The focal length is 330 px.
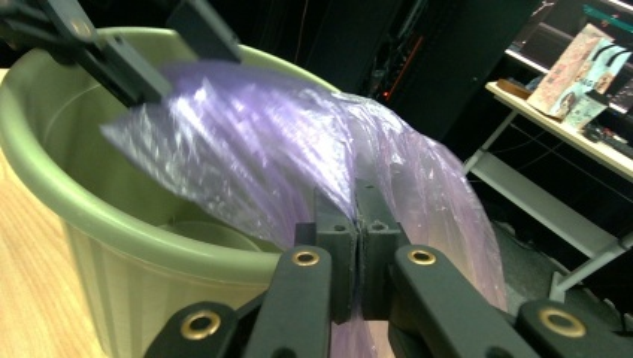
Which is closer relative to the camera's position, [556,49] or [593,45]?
[593,45]

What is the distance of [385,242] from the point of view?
77mm

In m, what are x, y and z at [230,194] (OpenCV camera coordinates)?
(-0.031, 0.006, 0.117)

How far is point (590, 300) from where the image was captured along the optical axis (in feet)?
5.62

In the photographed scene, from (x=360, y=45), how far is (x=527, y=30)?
767mm

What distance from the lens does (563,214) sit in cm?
164.4

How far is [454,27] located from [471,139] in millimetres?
598

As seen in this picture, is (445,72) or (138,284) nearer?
(138,284)

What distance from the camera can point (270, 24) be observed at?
1.43m

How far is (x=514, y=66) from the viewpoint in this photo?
4.956ft

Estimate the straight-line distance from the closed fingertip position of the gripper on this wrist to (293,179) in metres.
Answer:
0.02

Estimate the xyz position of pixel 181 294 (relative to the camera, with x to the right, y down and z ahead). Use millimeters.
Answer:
(-54, 46, 130)

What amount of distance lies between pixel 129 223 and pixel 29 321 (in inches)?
9.24

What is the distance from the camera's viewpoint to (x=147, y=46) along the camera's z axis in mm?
221

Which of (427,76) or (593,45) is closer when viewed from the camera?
(593,45)

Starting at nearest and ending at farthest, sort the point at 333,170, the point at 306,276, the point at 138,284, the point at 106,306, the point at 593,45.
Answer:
the point at 306,276
the point at 333,170
the point at 138,284
the point at 106,306
the point at 593,45

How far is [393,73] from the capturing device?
77.87 inches

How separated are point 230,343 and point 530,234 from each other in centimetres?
226.6

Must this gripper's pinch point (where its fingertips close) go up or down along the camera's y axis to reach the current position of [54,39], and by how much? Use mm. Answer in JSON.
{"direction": "up", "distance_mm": 57}

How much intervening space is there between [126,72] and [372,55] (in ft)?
4.99

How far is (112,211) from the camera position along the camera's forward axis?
0.292 feet

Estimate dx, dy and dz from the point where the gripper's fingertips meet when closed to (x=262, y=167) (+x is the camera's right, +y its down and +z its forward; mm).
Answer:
(-28, -11, 5)

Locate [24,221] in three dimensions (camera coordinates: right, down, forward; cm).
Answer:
(-26.0, 3.8, 28.8)

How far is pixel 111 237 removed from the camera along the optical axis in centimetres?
8.9

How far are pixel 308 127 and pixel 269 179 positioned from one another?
0.105 feet

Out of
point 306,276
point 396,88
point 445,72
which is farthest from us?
point 396,88

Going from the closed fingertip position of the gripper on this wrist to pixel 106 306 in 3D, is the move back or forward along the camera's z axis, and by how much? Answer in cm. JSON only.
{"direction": "forward", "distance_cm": 5.8}
